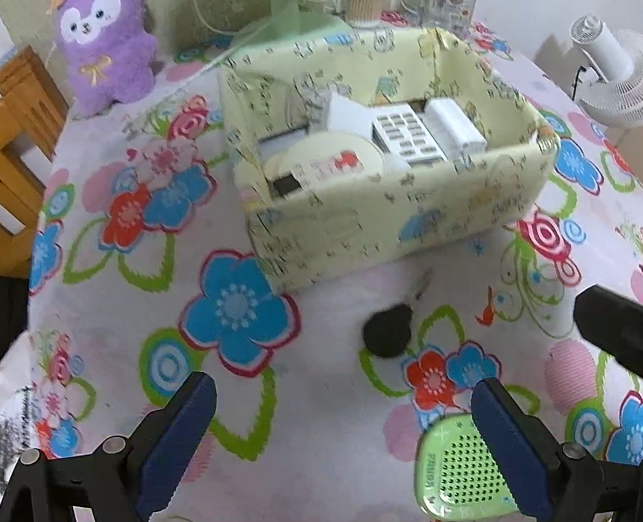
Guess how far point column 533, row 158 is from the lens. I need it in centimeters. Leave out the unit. 16.2
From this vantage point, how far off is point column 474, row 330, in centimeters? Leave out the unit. 21.3
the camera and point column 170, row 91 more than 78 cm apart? No
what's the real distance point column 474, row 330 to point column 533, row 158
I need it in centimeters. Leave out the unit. 12.2
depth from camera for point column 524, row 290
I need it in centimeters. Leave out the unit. 22.5
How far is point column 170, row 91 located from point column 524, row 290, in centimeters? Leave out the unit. 44.9
